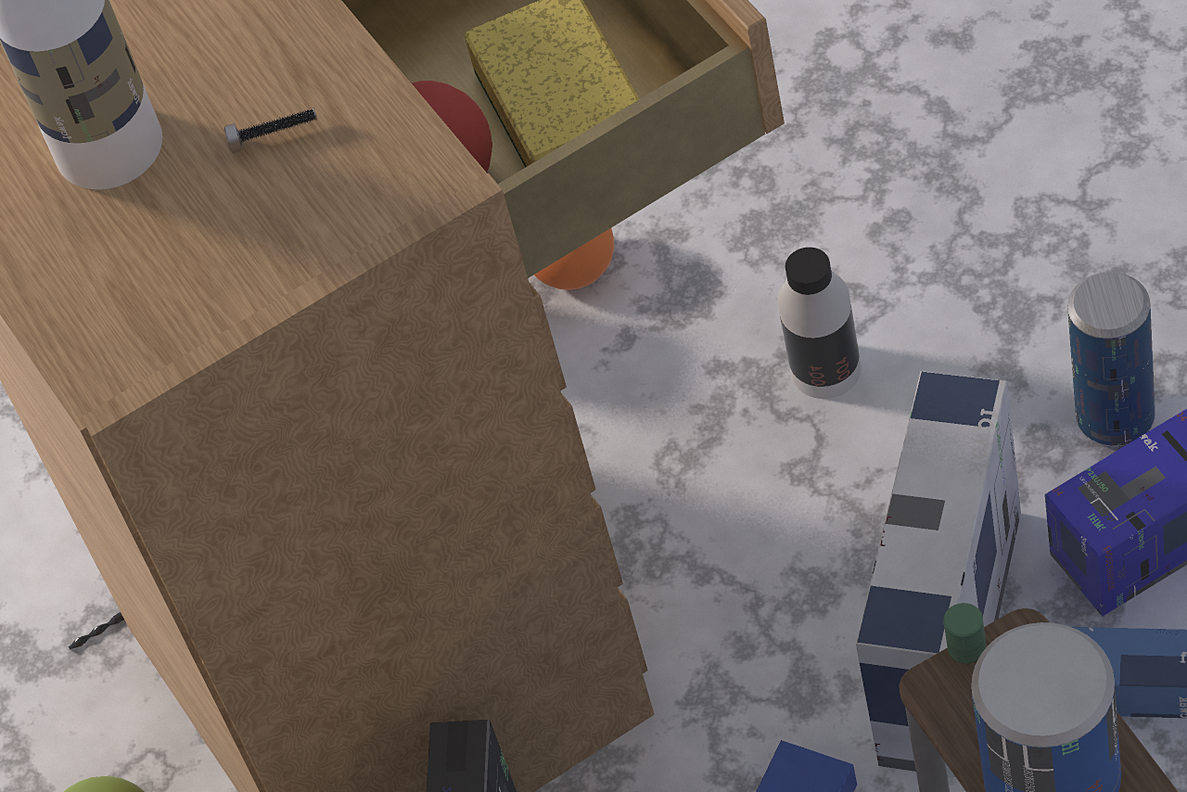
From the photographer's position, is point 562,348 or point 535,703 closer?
point 535,703

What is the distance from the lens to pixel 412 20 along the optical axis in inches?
80.08

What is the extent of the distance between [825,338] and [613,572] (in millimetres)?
266

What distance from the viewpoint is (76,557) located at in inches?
94.94

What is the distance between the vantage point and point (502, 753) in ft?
6.949

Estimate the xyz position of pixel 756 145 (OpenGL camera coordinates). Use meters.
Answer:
(0.119, 0.183, -2.525)

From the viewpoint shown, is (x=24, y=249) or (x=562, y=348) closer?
(x=24, y=249)

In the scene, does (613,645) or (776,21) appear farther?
(776,21)

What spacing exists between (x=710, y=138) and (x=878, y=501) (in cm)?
48.1

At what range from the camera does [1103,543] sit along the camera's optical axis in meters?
2.200

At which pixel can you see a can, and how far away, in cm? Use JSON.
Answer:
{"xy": [1112, 358], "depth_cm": 224.0}

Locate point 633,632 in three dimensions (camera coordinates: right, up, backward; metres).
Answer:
(0.026, -0.152, -2.226)

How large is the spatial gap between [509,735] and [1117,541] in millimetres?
406

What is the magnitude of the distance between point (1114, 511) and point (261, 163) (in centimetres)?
65.7

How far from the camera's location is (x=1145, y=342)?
224.5 centimetres

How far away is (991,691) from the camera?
179.4 centimetres

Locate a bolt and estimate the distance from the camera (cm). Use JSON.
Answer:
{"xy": [265, 129], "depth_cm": 185.0}

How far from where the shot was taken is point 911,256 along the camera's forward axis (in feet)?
8.025

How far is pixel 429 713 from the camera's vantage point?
2115mm
